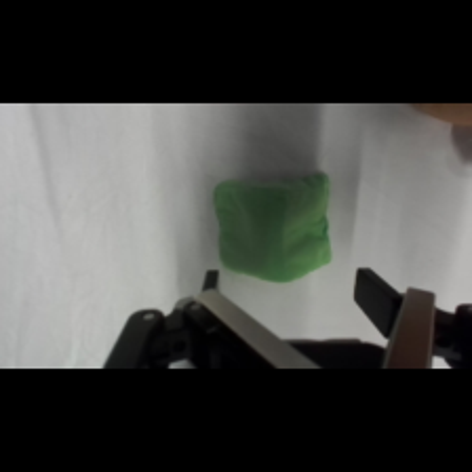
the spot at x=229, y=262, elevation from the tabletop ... 16 mm
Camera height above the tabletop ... 220 mm
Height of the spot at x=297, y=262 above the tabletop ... 26 mm
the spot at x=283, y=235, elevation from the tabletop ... 32 mm
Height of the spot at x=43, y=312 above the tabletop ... 0 mm
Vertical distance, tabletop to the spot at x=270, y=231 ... 32 mm
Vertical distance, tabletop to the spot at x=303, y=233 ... 20 mm
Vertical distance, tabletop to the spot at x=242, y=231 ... 23 mm
